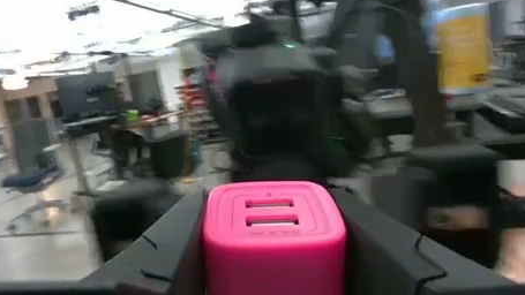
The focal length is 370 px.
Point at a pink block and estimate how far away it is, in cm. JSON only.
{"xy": [272, 261], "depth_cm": 7.2}
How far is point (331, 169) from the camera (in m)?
0.188
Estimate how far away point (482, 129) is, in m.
0.869
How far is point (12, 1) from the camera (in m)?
4.241
